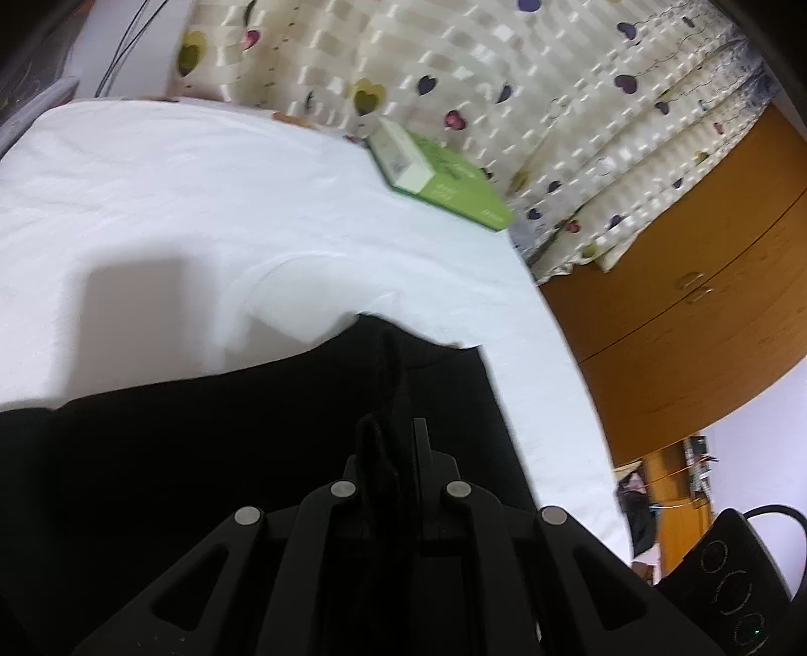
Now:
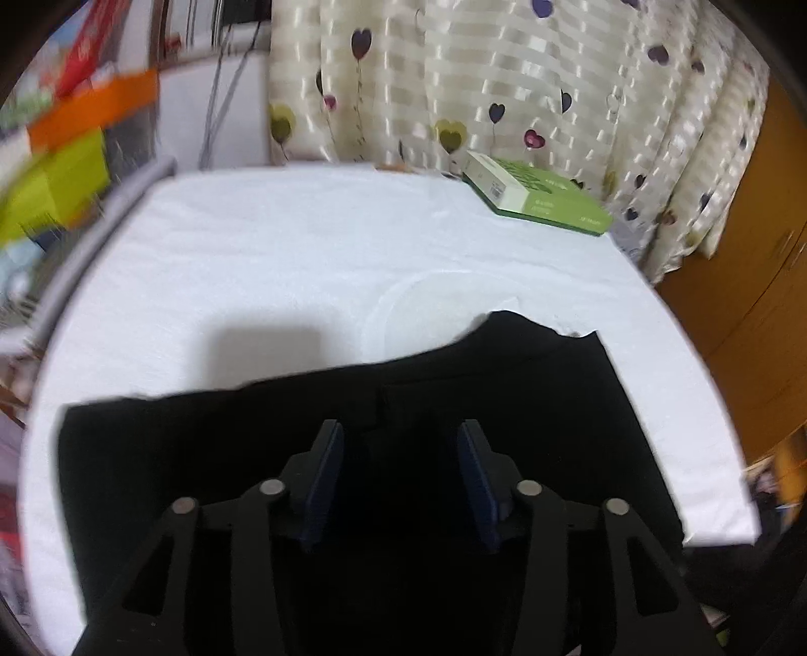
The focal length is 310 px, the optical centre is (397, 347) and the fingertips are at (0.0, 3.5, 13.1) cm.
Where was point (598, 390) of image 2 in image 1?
[473, 409]
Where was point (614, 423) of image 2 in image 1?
[487, 448]
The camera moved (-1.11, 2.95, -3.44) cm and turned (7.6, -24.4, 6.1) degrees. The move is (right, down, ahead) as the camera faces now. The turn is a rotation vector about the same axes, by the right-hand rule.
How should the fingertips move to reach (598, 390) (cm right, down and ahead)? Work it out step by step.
In image 1: (473, 409)
Lens distortion: too large to triangulate
Estimated depth ≈ 20.3 cm
Right of the camera ≈ 15.6 cm
Down from the camera ≈ 3.4 cm
From the fingertips = (right, down, depth) − fingertips = (15.6, 3.4, 20.3) − (0.0, 3.5, 13.1) = (15.6, -0.1, 7.2) cm
Would closing now pinch that exact spot? no
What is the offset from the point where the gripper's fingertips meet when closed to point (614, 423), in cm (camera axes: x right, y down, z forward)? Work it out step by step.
In image 1: (487, 448)
Lens distortion: too large to triangulate
Estimated depth ≈ 18.8 cm
Right of the camera ≈ 16.4 cm
Down from the camera ≈ 5.7 cm
From the fingertips = (right, down, depth) − fingertips = (16.4, 5.7, 18.8) − (0.0, 3.5, 13.1) = (16.4, 2.2, 5.7) cm
Would closing now pinch that exact spot? no
